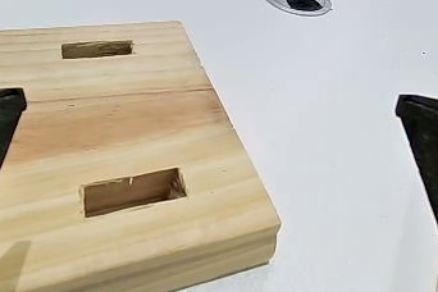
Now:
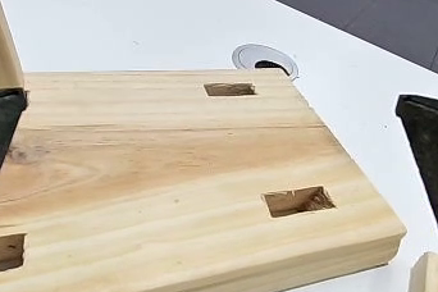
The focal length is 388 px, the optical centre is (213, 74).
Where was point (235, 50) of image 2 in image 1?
out of view
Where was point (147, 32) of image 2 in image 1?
out of view
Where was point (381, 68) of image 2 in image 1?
[419, 1]
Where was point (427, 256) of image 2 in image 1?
out of view
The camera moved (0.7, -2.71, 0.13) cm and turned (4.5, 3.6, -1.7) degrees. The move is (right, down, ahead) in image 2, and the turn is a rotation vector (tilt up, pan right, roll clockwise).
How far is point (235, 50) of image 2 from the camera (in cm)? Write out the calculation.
Same point in image 1: out of view, so can't triangulate
Depth by eye ≈ 33.4 cm
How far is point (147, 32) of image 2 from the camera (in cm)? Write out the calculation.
Same point in image 1: out of view, so can't triangulate
Depth by eye ≈ 32.9 cm
